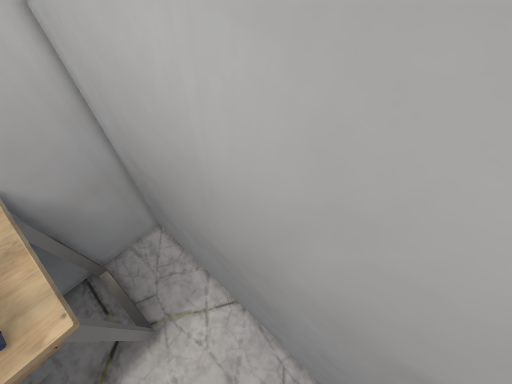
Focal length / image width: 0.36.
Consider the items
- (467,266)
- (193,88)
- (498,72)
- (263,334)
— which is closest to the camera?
(498,72)

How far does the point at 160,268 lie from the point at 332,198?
1.453 metres

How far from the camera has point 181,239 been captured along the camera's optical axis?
1303 mm

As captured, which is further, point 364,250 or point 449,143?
point 364,250

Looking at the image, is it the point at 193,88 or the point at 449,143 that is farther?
the point at 193,88

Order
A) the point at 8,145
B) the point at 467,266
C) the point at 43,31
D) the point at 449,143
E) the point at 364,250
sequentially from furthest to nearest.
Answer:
the point at 8,145 > the point at 43,31 > the point at 364,250 > the point at 467,266 > the point at 449,143

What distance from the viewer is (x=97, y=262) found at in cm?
128.9

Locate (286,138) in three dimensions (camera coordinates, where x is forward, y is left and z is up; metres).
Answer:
(0.237, -0.036, 0.064)

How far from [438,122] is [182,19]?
10.97 inches

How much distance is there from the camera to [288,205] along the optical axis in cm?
31.4

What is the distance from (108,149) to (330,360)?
125.9 cm

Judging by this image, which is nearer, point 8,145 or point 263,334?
point 8,145

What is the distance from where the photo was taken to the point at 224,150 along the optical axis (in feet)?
1.115

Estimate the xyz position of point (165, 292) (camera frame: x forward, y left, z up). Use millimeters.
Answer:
(1292, 587, -652)

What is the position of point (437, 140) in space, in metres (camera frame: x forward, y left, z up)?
(0.146, -0.134, 0.038)

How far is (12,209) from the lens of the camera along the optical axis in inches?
30.61

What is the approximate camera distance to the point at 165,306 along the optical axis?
124.6cm

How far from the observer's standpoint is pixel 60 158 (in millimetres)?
805

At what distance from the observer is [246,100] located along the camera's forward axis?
0.795ft

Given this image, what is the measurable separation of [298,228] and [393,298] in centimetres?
16.2

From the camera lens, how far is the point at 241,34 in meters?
0.196

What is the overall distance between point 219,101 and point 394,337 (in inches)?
18.80

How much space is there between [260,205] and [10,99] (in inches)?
33.98
